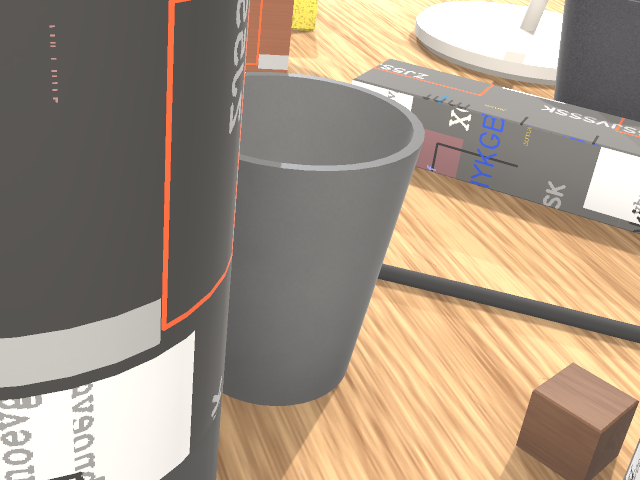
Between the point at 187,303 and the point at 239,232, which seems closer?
the point at 187,303

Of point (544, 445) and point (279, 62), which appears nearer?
point (544, 445)

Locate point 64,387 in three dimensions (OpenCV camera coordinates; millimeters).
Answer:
(-41, 24, 131)

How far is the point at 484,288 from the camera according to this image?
29.8 cm

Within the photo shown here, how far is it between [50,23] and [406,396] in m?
0.175

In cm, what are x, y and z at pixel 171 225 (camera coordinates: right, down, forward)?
(-2.4, -0.2, 13.2)

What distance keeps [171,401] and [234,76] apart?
0.060m

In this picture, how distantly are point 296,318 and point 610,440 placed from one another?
9.1 centimetres

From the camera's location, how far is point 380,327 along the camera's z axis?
28.0 cm

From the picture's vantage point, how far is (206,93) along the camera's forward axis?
0.419 feet

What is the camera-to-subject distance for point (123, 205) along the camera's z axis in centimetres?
12.2

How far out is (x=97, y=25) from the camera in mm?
107

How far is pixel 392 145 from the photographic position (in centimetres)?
23.7

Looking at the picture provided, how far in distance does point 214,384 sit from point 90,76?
0.078 meters

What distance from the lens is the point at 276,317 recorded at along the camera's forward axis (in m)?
0.218

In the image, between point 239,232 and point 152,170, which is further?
point 239,232

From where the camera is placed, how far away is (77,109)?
4.35 inches
